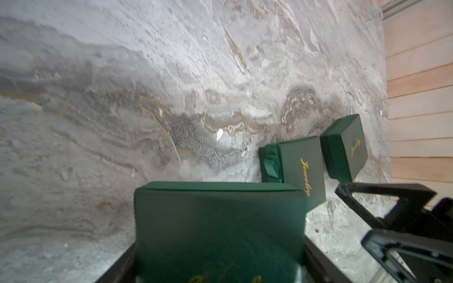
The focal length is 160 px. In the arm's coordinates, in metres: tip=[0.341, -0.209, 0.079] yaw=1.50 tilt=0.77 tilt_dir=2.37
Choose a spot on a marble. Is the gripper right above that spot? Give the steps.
Marble: at (145, 91)
Spot straight below the gripper: (222, 234)
Gap right in the image ≈ -0.039 m
Gap up in the image ≈ 0.095 m
Image right, in the arm's axes = (cos(yaw), sin(yaw)) = (cos(1.50), sin(1.50)) = (0.071, 0.997)
Image up, in the arm's axes = (-sin(yaw), cos(yaw)) = (-0.997, 0.071)
Move = gap right × image right + gap up × image up = -0.039 × (0.071, 0.997) + 0.095 × (-0.997, 0.071) = (-0.097, -0.032) m
Goal = tip + move = (0.341, -0.209) + (-0.097, -0.032) = (0.244, -0.241) m
Distance to move = √((-0.097)² + (-0.032)²) = 0.102 m
Lined up (within 0.02 m)? 0.102 ≥ 0.02, so no
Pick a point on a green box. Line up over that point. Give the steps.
Green box: at (290, 160)
Spot straight below the gripper: (222, 234)
Gap right in the image ≈ 0.105 m
Gap up in the image ≈ 0.041 m
Image right, in the arm's axes = (cos(yaw), sin(yaw)) = (cos(1.50), sin(1.50)) = (0.071, 0.997)
Image up, in the arm's axes = (-sin(yaw), cos(yaw)) = (-0.997, 0.071)
Move = gap right × image right + gap up × image up = 0.105 × (0.071, 0.997) + 0.041 × (-0.997, 0.071) = (-0.033, 0.108) m
Goal = tip + move = (0.341, -0.209) + (-0.033, 0.108) = (0.308, -0.101) m
Distance to move = √((-0.033)² + 0.108²) = 0.113 m
Already lined up (within 0.02 m)? 0.113 ≥ 0.02, so no
